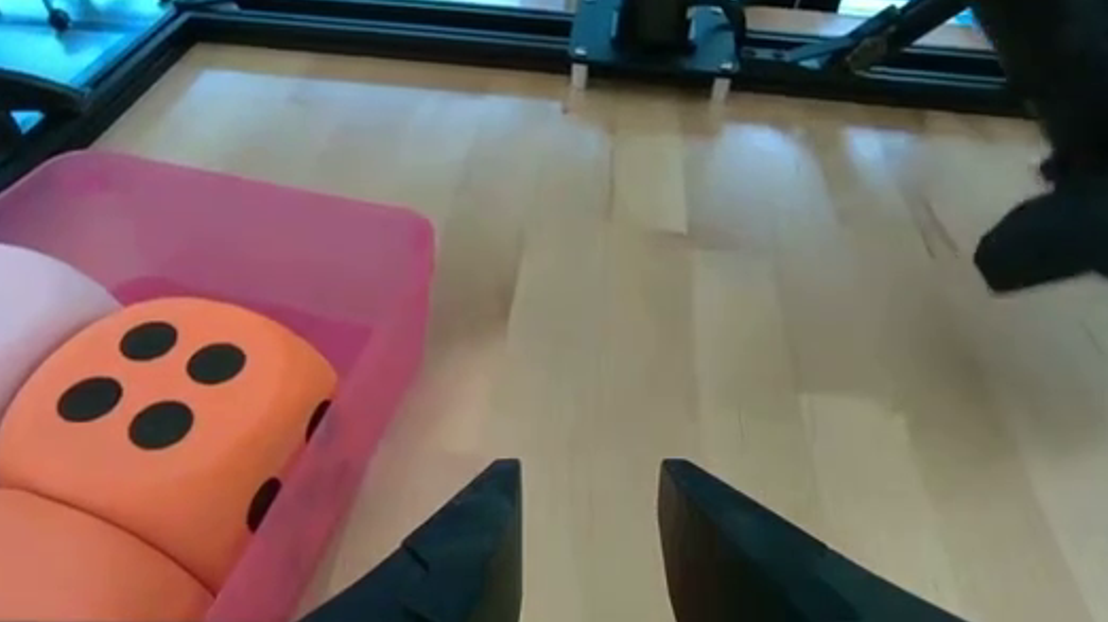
Is the orange die broader than 0.1 m? No.
which direction does the orange die have to move sideways to be centered in the pic? Right.
